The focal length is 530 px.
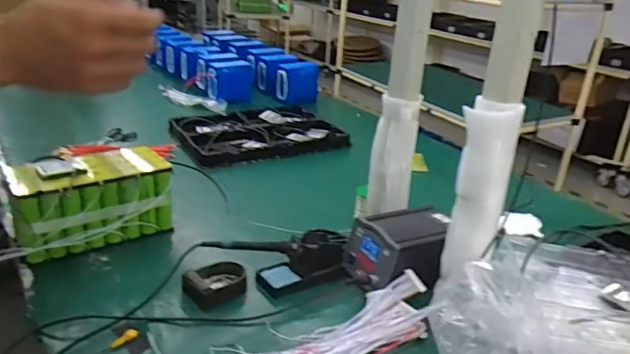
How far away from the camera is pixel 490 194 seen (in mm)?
771

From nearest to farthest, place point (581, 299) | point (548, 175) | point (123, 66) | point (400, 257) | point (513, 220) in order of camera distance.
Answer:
point (123, 66)
point (581, 299)
point (400, 257)
point (513, 220)
point (548, 175)

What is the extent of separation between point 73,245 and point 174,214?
220 mm

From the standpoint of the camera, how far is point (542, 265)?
82.7cm

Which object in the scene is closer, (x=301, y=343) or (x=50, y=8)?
(x=50, y=8)

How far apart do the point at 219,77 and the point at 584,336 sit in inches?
58.73

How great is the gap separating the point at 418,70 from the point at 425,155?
0.631 m

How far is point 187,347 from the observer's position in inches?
30.63

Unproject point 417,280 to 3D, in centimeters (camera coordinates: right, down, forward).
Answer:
(16.5, 16.7, 84.6)

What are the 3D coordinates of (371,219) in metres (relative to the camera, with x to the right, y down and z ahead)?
(0.098, 0.074, 0.903)

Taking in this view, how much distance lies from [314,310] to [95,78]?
0.518 meters

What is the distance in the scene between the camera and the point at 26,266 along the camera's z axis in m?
0.897

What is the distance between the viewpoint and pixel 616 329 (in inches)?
27.19

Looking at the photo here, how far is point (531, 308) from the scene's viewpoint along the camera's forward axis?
2.278ft

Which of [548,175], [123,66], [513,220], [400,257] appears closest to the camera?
[123,66]

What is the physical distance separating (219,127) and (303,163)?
0.971 ft

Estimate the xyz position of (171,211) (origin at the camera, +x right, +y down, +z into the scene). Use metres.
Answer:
(-0.290, 0.069, 1.062)

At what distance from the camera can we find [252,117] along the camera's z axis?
169.1 centimetres

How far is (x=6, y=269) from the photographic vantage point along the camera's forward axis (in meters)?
1.225

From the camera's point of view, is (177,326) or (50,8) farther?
(177,326)

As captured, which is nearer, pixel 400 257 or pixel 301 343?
pixel 301 343

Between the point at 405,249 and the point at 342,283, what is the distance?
0.119m

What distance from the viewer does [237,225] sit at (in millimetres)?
1127
